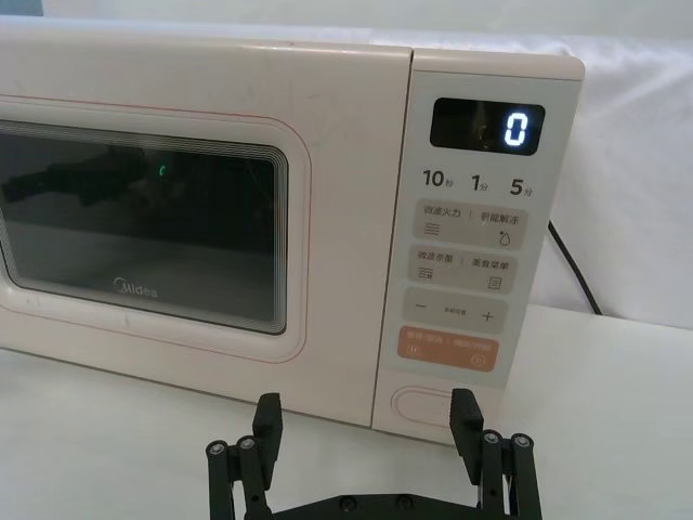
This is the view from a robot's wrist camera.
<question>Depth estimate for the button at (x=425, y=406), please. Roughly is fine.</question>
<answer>around 281 millimetres</answer>
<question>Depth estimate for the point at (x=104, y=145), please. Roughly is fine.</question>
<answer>around 265 millimetres</answer>
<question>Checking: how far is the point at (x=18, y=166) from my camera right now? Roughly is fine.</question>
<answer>around 285 millimetres</answer>
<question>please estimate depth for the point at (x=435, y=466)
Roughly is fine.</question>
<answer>around 288 millimetres</answer>
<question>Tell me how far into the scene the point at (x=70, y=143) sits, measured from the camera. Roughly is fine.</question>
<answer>around 269 millimetres</answer>
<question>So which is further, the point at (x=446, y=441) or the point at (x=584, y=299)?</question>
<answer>the point at (x=584, y=299)</answer>
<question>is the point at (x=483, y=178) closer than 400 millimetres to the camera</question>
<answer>yes</answer>
